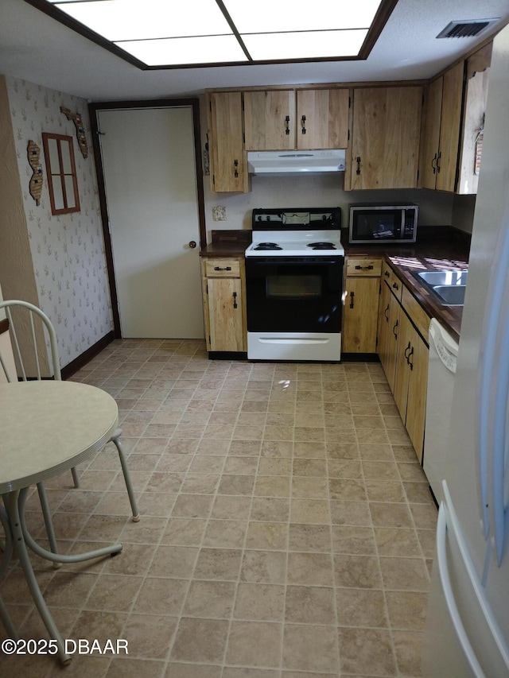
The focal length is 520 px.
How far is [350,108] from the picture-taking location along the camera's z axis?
3.96 meters

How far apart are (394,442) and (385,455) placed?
16 centimetres

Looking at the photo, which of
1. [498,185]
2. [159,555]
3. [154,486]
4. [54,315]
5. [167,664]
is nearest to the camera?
[498,185]

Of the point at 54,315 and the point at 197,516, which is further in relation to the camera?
the point at 54,315

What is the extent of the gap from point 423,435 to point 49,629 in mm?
1831

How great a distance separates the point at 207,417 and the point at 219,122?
2322 mm

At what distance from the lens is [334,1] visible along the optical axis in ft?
6.92

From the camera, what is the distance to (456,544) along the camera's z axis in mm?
1214

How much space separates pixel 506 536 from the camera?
905 millimetres

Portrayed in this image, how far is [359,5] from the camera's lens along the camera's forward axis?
215 centimetres

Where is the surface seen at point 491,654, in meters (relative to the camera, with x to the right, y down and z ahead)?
(0.43, 0.58, 0.94)

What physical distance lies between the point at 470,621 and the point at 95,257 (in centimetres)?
423

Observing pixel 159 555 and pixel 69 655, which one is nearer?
pixel 69 655

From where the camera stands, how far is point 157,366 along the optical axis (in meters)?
4.32

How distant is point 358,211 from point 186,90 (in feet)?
5.43

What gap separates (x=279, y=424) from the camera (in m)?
3.26

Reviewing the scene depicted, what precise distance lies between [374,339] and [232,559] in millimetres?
2454

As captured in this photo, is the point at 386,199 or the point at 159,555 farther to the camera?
the point at 386,199

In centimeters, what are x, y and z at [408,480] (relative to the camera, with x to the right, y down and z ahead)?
(78, 72, 263)

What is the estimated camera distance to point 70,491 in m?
2.62

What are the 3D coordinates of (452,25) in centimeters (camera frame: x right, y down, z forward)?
(91, -144, 237)

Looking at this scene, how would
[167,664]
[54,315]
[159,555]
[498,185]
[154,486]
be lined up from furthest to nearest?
[54,315] > [154,486] > [159,555] > [167,664] > [498,185]

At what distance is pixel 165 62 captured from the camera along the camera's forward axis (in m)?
3.08
